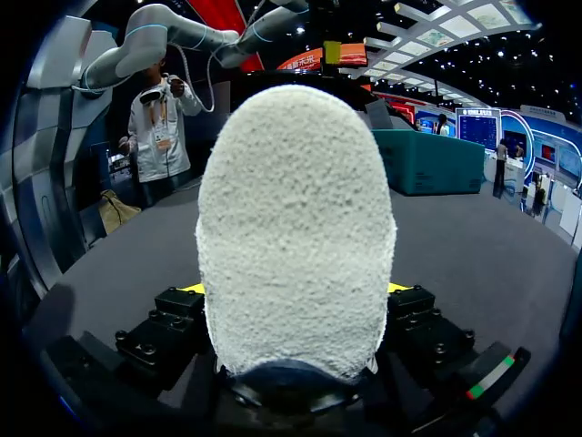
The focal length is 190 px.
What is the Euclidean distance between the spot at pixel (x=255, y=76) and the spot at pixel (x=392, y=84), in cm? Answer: 457.4 cm.
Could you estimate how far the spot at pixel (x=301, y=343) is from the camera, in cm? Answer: 4.7 cm.
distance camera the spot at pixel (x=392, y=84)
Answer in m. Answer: 4.389 m.
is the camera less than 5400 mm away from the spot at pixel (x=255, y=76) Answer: Yep.
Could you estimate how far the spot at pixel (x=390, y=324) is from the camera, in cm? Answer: 6.4 cm.
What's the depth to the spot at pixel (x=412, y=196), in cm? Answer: 36.2 cm.
